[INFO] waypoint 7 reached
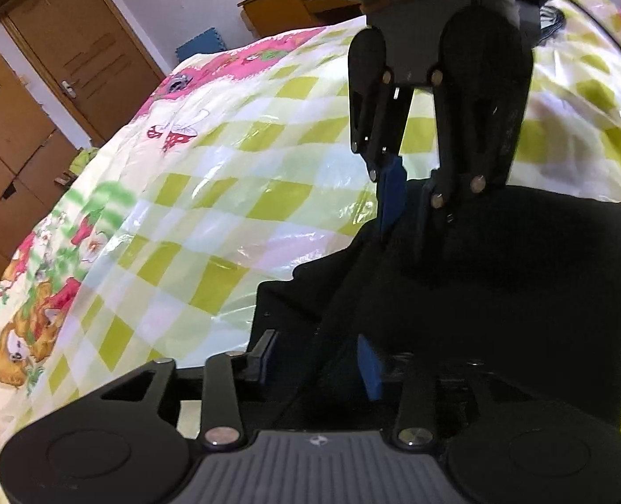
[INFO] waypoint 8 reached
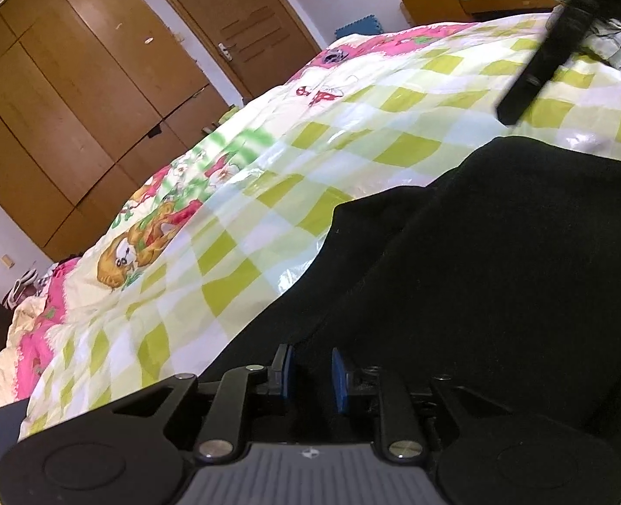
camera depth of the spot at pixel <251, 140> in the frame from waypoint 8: 59.0cm.
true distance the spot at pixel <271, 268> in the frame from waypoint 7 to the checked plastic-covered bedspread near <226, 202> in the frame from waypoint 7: 13.0cm.
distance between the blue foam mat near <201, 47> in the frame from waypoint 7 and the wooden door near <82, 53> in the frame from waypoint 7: 98.1cm.
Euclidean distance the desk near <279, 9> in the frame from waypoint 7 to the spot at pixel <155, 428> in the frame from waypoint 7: 158.8cm.
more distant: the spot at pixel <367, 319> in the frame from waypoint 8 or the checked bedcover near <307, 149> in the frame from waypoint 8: The checked bedcover near <307, 149> in the frame from waypoint 8.
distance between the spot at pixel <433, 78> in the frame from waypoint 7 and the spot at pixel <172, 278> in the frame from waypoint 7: 29.6cm.
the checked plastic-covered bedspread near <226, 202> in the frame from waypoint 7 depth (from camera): 36.3cm.
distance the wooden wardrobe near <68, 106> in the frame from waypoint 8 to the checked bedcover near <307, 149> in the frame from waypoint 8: 196.7cm.
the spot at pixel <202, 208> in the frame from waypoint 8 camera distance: 50.5cm.
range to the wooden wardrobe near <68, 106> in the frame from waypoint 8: 145.0cm.
